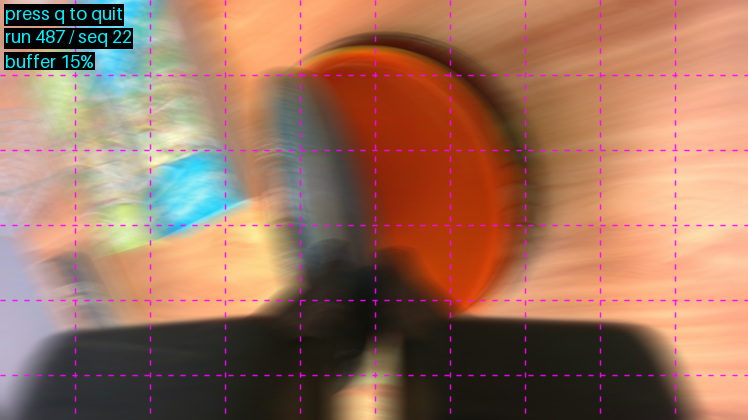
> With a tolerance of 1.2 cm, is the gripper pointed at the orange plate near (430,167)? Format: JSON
{"answer": false}
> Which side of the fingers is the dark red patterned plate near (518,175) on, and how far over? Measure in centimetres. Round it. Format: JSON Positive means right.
{"right_cm": 6}
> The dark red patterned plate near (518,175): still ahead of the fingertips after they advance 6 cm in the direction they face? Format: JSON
{"answer": false}
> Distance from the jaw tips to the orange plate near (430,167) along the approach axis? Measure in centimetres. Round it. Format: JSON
{"answer_cm": 4}
